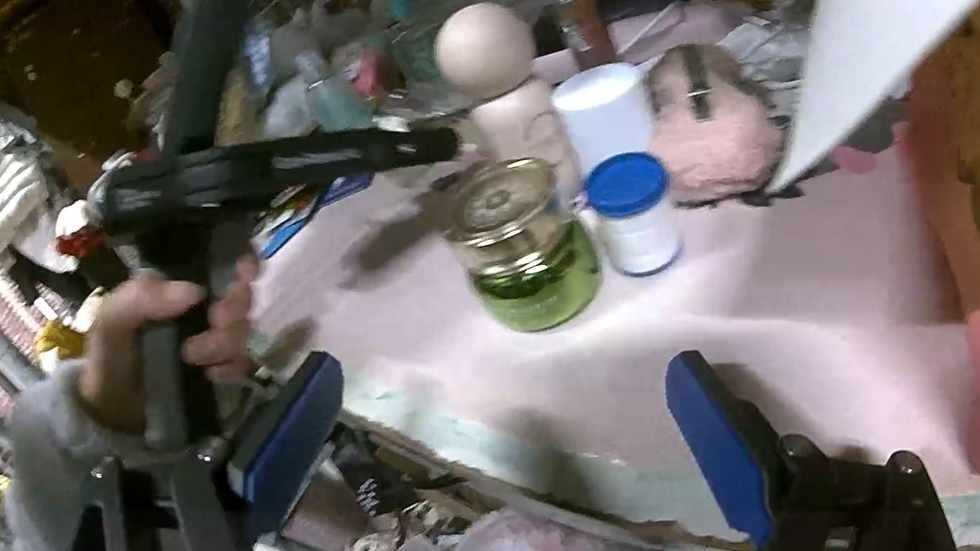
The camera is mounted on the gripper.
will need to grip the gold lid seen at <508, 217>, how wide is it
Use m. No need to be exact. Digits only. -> 0.04
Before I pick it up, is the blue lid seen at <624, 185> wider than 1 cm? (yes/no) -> Yes.
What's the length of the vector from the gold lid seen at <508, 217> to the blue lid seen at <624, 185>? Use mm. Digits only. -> 41
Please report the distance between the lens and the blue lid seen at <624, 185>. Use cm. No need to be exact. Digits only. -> 14
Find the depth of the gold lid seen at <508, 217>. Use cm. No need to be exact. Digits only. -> 14
